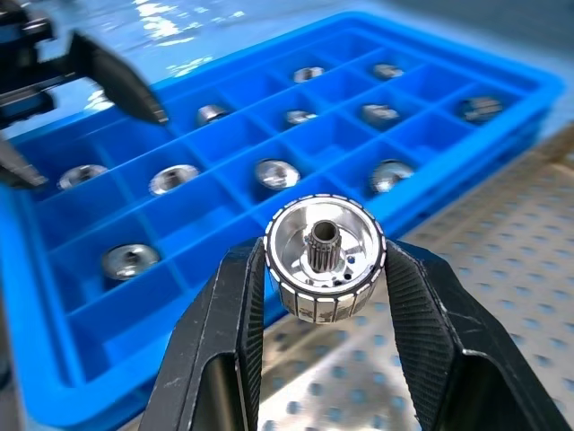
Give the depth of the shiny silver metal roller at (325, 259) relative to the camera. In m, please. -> 0.097
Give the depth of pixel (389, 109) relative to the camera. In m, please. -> 0.278
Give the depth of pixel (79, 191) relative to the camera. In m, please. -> 0.239
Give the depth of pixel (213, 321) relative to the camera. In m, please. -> 0.067
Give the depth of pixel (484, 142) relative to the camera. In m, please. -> 0.217
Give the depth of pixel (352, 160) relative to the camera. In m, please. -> 0.241
